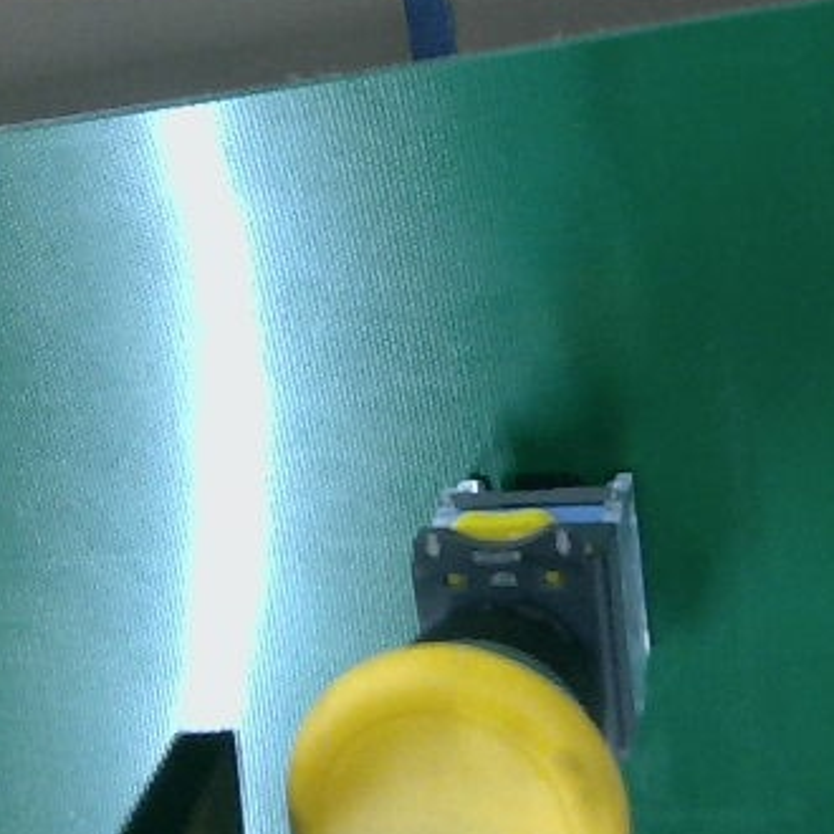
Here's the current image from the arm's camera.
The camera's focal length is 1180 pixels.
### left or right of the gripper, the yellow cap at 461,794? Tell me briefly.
Left, that's it.

